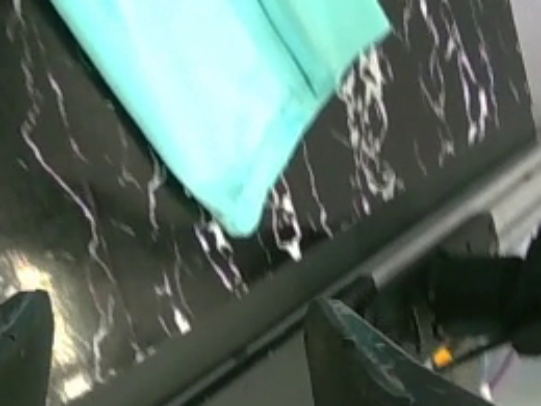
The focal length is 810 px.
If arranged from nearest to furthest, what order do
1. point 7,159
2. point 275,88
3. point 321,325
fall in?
1. point 321,325
2. point 7,159
3. point 275,88

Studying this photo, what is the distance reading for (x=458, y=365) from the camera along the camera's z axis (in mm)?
633

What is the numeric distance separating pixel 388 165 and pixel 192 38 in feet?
0.678

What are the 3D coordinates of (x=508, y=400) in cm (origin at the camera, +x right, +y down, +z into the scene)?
(20.4, 17.1, 72.2)

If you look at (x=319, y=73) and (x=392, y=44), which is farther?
(x=392, y=44)

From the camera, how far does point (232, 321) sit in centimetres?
47.9

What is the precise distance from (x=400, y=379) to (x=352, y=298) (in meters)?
0.457

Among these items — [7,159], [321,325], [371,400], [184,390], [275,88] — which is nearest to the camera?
[371,400]

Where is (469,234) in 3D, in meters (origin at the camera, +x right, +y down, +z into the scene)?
(0.159, 0.025, 0.675)

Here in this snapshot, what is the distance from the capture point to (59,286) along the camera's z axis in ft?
1.274

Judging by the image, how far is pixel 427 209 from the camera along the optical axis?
64.7 cm

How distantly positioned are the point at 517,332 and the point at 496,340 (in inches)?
1.33

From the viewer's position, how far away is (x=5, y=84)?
14.65 inches

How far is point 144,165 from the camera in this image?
43.3cm

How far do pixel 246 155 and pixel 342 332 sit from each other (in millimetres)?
372

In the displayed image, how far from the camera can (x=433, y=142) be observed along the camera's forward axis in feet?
2.152

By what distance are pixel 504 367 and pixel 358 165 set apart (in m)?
0.258

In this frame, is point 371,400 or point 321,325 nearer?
point 371,400

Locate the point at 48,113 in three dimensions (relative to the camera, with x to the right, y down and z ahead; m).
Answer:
(-0.109, -0.044, 0.390)

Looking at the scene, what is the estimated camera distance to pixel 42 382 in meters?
0.140

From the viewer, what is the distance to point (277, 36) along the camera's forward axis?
520 mm

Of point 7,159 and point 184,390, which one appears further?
point 184,390

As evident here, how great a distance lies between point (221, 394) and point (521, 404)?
1.234ft
